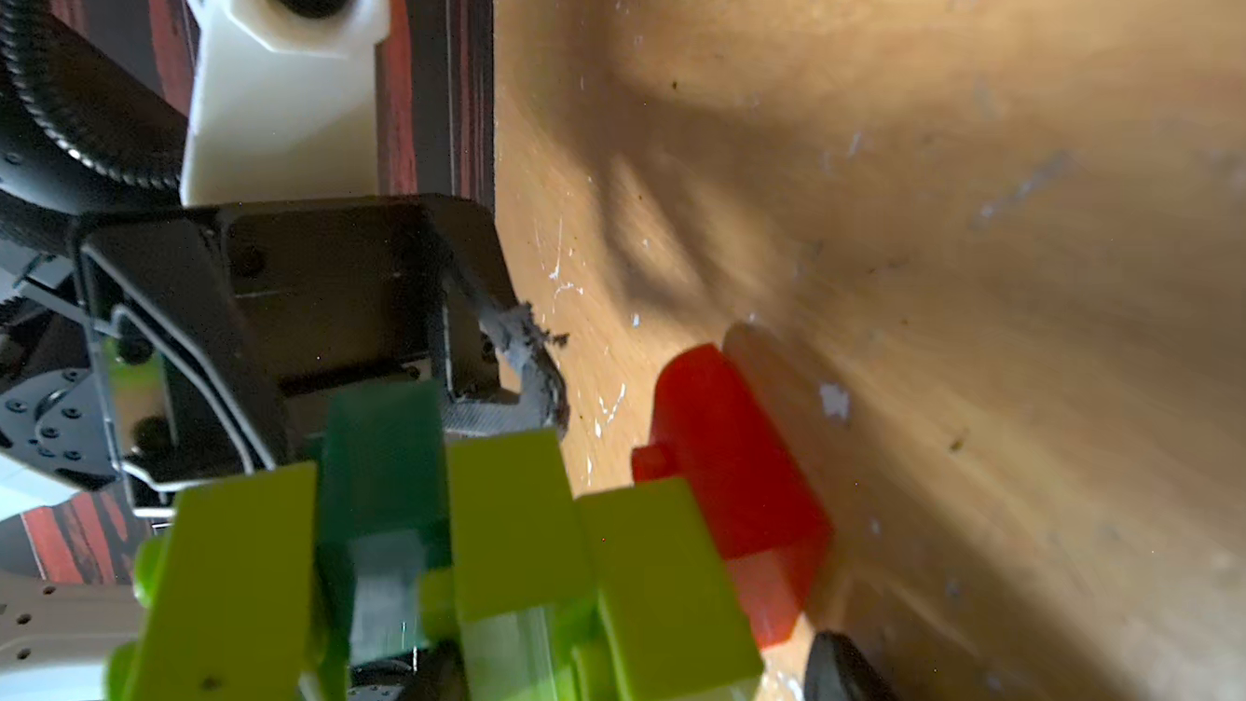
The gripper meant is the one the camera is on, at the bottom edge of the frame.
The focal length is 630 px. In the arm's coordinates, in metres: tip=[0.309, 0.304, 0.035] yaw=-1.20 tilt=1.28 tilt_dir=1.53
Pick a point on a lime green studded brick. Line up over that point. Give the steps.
Lime green studded brick: at (525, 586)
Where the gripper would land: (631, 672)
Offset right in the image ≈ 0.003 m
Offset up in the image ≈ 0.017 m
Image right, in the arm's axes = (cos(yaw), sin(yaw)) = (cos(-1.20), sin(-1.20)) = (0.362, -0.932)
Image up, in the arm's axes = (-sin(yaw), cos(yaw)) = (0.932, 0.362)
Move = offset right × image right + offset up × image up = 0.003 × (0.362, -0.932) + 0.017 × (0.932, 0.362) = (0.017, 0.003) m
Goal = tip + move = (0.309, 0.304) + (0.017, 0.003) = (0.326, 0.307) m
Distance to move = √(0.017² + 0.003²) = 0.017 m
Lined up before moving (within 0.02 m)? 0.017 < 0.02, so yes
